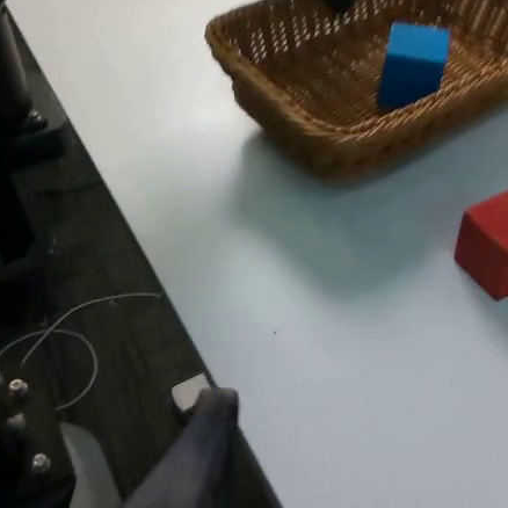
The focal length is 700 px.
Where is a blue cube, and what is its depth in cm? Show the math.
Pixel: (418, 50)
Edges: (384, 62), (442, 74)
Apparent size = sqrt((442 - 384)**2 + (74 - 62)**2) = 59 px
Physical size ~ 5.0 cm
Depth = focal length * physical size / apparent size = 700 * 5.0 / 59 = 59.3 cm
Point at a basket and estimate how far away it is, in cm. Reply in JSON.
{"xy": [304, 64], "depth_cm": 69.1}
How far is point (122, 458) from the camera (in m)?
1.224
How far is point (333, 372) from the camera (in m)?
0.462
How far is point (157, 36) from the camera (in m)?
0.783
